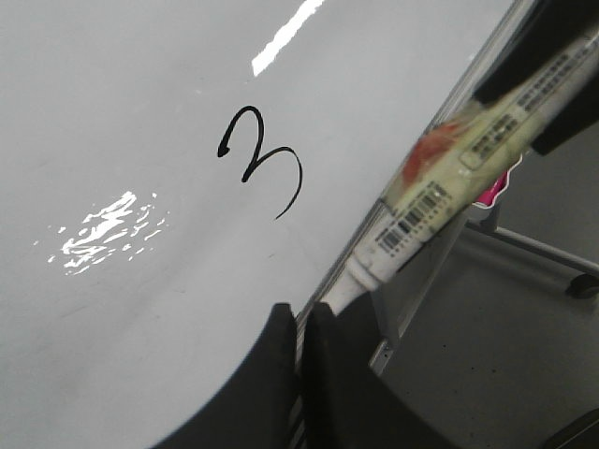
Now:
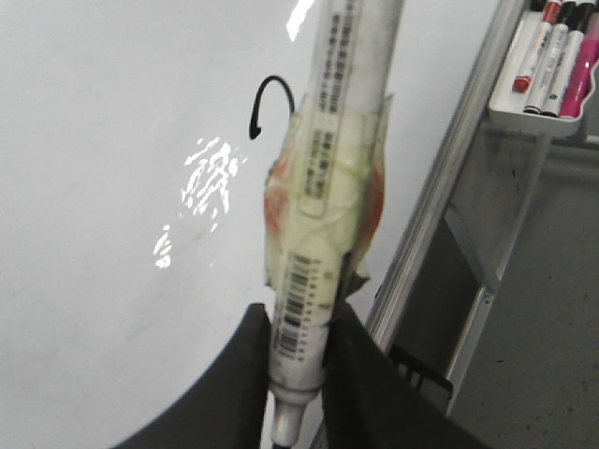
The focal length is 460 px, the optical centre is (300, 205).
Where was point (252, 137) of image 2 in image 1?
[219, 154]
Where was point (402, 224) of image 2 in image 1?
[332, 262]
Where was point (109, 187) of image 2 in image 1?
[80, 168]
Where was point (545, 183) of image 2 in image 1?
[454, 260]
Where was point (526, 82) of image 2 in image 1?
hidden
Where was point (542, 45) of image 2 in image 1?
hidden
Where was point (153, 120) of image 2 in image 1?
[135, 117]
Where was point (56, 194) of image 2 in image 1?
[28, 162]
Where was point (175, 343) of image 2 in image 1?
[105, 326]
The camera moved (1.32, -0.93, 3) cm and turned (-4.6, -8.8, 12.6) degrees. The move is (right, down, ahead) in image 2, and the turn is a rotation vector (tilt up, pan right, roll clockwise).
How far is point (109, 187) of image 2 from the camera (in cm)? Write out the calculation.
In image 1: (80, 168)
Lens distortion: small
Without the rotation = (80, 168) rotated by (4.6, 8.8, -12.6) degrees = (154, 173)
Shift in x = 154 - 109 = 45 px
Pixels from centre = 154 - 300 = -146 px
Depth = (focal length * move right - pixels from centre * move ahead) / shift = (460 * 1.32 - (-146) * 3) / 45 = (607.2 - (-438)) / 45 = 1045.2 / 45 = 23.2 cm
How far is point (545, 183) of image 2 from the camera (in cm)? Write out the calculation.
In image 1: (454, 260)
Lens distortion: small
Without the rotation = (454, 260) rotated by (4.6, 8.8, -12.6) degrees = (541, 180)
Shift in x = 541 - 545 = -4 px, too small to triangulate
Depth ≈ 110.3 cm
